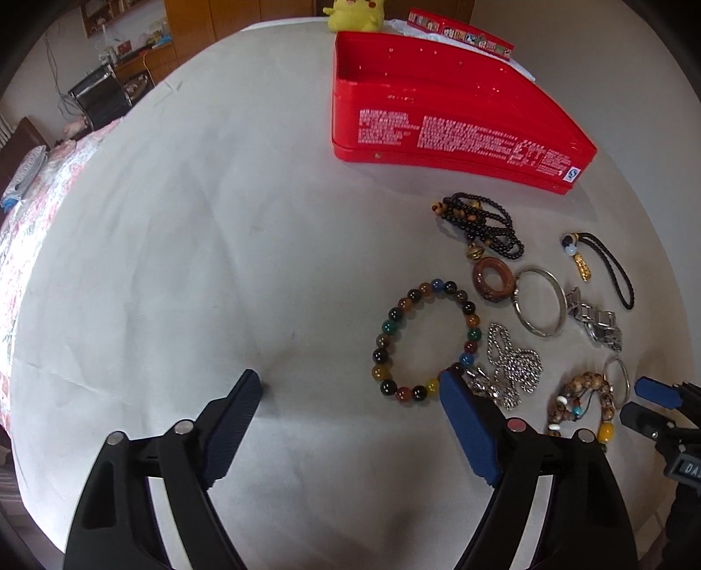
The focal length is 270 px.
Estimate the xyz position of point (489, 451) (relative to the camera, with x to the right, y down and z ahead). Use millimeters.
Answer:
(40, 44, 61)

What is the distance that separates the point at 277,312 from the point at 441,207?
0.401 feet

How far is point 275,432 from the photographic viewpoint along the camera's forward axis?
4.46 inches

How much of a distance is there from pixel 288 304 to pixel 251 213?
7.1 cm

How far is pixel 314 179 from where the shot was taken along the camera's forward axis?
0.579 feet

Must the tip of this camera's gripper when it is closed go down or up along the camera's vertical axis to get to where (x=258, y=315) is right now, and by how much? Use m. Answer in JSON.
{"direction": "up", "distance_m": 0.026}

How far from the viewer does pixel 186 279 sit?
141 millimetres

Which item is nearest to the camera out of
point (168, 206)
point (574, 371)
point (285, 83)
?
point (574, 371)

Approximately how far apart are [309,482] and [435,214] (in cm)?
17.6

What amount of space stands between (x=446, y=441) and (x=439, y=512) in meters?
0.040

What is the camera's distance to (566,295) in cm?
15.2

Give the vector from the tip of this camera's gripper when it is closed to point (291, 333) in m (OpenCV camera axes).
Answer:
(-0.030, -0.017, 0.002)

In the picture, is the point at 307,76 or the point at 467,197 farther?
the point at 307,76

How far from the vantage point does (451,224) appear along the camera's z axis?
0.549 ft

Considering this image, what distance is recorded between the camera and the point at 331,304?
0.140 m

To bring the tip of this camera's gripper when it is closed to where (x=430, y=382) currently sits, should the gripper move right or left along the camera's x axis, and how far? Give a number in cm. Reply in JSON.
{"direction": "right", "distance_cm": 4.0}

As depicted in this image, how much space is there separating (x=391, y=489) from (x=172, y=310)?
15.3 cm

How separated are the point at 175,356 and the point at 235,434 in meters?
0.071

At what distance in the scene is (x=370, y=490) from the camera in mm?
104

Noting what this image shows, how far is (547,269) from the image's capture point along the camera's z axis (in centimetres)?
15.9

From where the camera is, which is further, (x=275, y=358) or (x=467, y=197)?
(x=467, y=197)

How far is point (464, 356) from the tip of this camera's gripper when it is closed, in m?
0.060

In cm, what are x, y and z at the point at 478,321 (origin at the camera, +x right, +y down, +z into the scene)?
(7.1, 1.3, 13.8)

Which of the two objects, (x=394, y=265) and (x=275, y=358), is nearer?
(x=275, y=358)

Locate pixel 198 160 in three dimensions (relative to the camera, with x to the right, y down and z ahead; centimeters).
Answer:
(-13.2, -12.0, 18.5)

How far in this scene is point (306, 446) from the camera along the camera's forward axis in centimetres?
11.2

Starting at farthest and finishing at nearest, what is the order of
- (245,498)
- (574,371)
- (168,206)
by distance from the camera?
1. (168,206)
2. (574,371)
3. (245,498)
